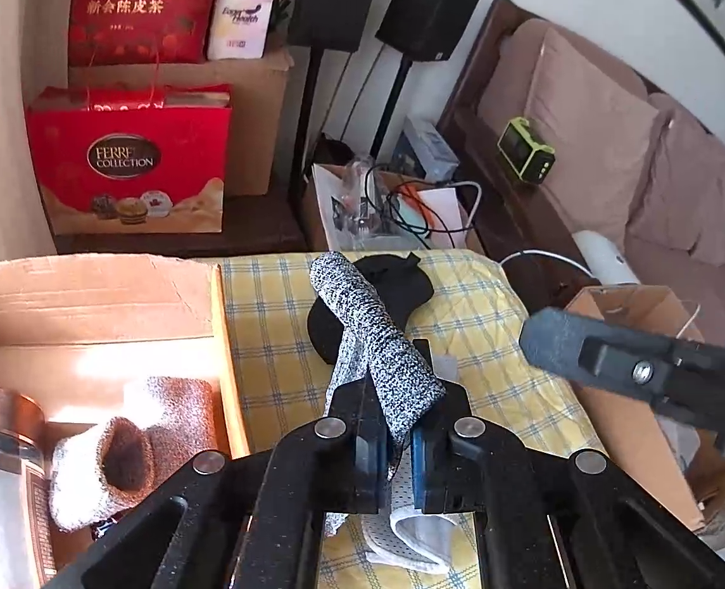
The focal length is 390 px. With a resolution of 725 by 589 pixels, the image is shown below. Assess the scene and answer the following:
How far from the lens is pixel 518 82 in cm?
82.6

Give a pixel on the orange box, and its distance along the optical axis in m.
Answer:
(223,350), 0.218 m

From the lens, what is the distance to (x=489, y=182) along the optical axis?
31.51 inches

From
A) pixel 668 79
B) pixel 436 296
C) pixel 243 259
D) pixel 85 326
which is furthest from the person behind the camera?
pixel 668 79

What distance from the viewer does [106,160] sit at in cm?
45.4

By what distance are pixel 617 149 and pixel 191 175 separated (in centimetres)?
106.9

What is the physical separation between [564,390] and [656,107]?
3.846ft

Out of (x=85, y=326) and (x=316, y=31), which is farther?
(x=316, y=31)

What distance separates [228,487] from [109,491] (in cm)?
16.3

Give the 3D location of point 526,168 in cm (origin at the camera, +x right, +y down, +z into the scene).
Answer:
(32.9, -25.0, 70.9)

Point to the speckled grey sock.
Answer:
(382, 343)

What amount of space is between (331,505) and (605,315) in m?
0.556

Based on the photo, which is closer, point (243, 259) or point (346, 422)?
point (346, 422)

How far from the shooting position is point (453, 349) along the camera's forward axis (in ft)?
1.287

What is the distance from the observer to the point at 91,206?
1.645 feet

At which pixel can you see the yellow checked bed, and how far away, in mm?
(274, 350), 337 mm

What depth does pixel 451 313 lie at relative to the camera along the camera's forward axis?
42.3 cm

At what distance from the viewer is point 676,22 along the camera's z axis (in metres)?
0.813

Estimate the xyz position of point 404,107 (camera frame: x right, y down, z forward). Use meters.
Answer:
(0.115, -0.533, 1.023)

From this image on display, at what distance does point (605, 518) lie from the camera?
0.049 metres
